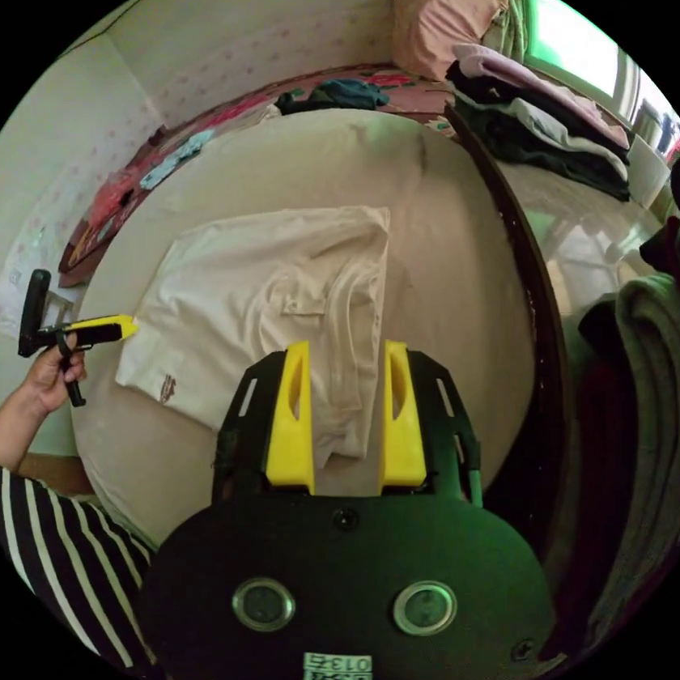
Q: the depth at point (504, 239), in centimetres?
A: 21.9 centimetres, roughly.
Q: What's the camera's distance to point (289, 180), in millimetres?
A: It's roughly 315 millimetres from the lens.
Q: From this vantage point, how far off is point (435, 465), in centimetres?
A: Its depth is about 5.9 centimetres.
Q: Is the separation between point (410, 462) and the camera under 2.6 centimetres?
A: Nope.
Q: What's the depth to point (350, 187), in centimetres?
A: Around 28.1 centimetres.
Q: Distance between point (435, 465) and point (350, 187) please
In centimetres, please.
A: My estimate is 33.7 centimetres.
